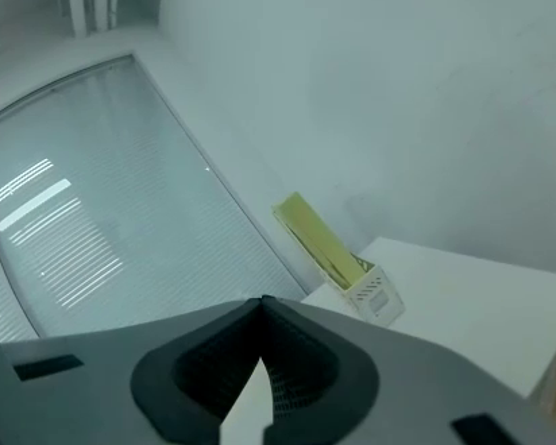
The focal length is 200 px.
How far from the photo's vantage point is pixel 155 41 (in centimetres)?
95.3

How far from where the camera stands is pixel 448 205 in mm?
572

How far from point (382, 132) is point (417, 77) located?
20.5 cm

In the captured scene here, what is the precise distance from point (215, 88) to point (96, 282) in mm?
1163

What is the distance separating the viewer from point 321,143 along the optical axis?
30.62 inches

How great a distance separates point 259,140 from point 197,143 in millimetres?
328

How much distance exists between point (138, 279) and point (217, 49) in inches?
46.36

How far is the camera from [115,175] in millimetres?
759

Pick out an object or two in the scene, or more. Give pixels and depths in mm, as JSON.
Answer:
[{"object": "holder", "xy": [374, 287], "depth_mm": 367}, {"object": "folder", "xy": [316, 236], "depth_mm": 359}]

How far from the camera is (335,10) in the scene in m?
0.41

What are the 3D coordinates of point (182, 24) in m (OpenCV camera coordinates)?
(-0.579, -1.206, 0.825)

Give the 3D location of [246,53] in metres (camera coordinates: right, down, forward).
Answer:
(-0.134, -0.757, 0.719)

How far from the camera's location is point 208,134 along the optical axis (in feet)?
3.22

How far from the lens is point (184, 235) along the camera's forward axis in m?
0.87

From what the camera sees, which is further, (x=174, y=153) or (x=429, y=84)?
(x=174, y=153)

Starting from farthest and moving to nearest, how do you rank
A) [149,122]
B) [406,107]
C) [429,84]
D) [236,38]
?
1. [149,122]
2. [236,38]
3. [406,107]
4. [429,84]

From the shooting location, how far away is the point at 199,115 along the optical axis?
38.64 inches

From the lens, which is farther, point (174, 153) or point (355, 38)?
point (174, 153)
